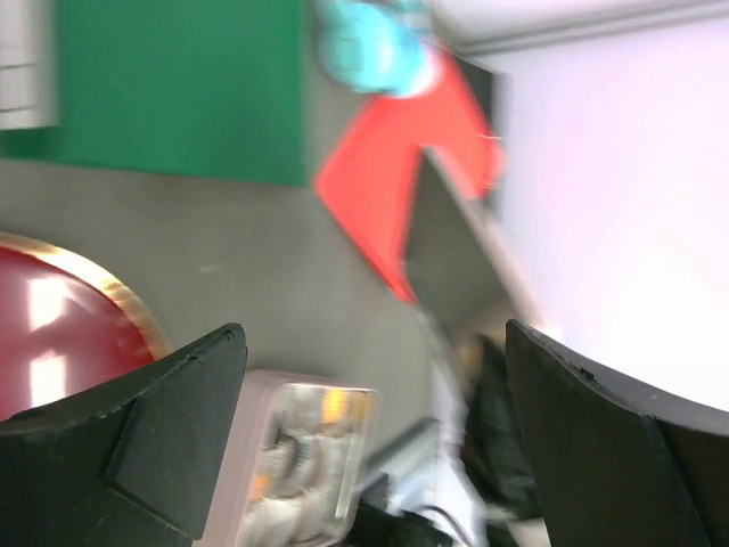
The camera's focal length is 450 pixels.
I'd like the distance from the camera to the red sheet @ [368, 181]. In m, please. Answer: 0.586 meters
